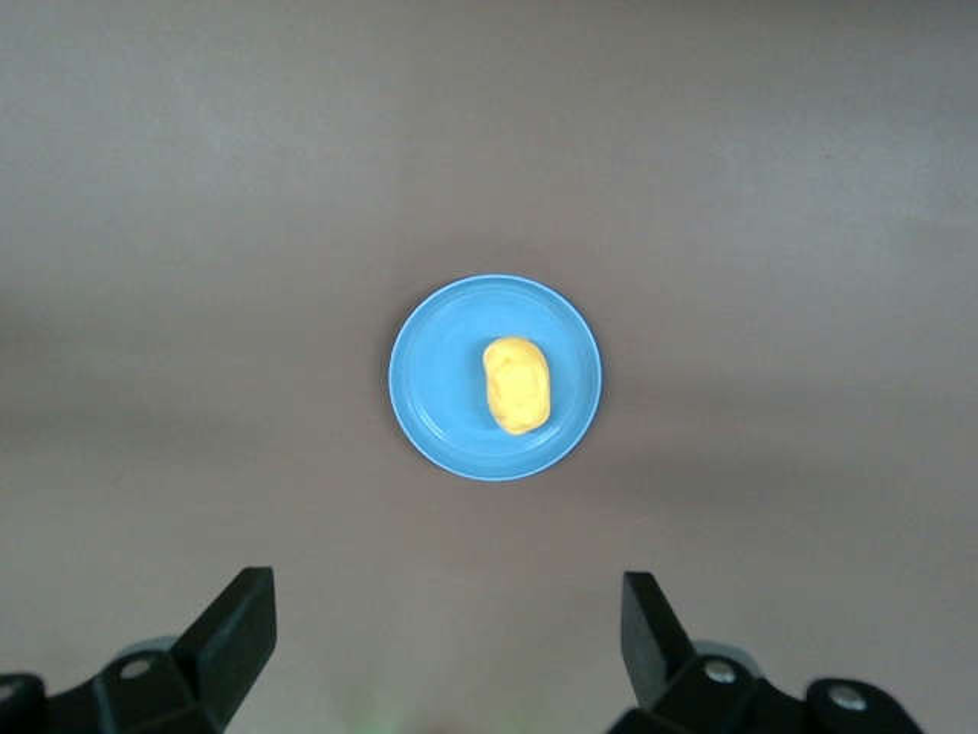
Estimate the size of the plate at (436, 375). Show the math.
Physical size: about 20.0 cm
Opposite edges: (421, 452), (569, 304)
Size in the image = sqrt((569 - 421)^2 + (452 - 304)^2) = 209 px
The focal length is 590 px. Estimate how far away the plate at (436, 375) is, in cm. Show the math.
Distance from the camera = focal length * physical size / size in the image = 590 * 20.0 / 209 = 56.5 cm
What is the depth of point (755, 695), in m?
0.100
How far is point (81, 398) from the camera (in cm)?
57.5
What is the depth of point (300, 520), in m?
0.603
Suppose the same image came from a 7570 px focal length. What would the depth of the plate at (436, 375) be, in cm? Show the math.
Distance from the camera = focal length * physical size / size in the image = 7570 * 20.0 / 209 = 724.4 cm
